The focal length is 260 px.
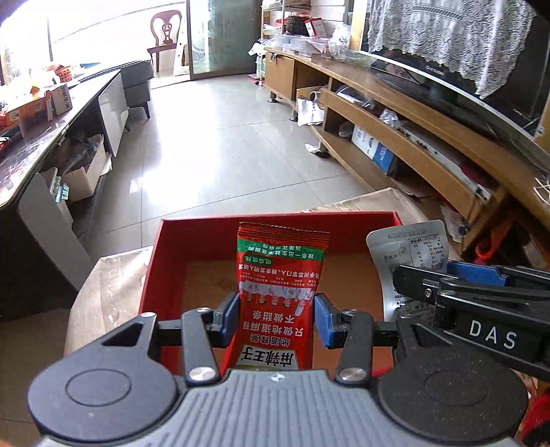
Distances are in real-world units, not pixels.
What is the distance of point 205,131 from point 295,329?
4.135ft

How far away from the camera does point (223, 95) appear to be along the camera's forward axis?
1640 millimetres

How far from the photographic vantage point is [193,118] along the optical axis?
1.318m

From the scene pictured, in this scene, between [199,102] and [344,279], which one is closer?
[344,279]

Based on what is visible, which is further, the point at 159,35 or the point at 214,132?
the point at 159,35

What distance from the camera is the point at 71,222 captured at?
53.2cm

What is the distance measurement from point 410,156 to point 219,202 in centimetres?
58.7

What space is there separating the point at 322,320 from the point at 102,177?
87.6 cm

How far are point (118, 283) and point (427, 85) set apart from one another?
1.064 metres

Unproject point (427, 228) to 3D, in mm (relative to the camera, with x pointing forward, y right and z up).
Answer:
(156, 104, 7)

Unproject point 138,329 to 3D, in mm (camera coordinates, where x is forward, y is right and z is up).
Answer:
(83, -53, -35)

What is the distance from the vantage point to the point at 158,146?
3.527ft

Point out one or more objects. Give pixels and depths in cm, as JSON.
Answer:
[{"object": "open red box", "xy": [206, 230], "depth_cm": 28.1}, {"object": "red snack packet", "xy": [280, 275], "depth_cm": 14.9}]

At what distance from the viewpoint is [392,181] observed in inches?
28.77

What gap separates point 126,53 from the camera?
203.9cm

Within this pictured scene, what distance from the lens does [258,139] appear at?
1136 millimetres

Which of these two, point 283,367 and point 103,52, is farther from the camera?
point 103,52

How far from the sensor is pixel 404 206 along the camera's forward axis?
39.8 centimetres
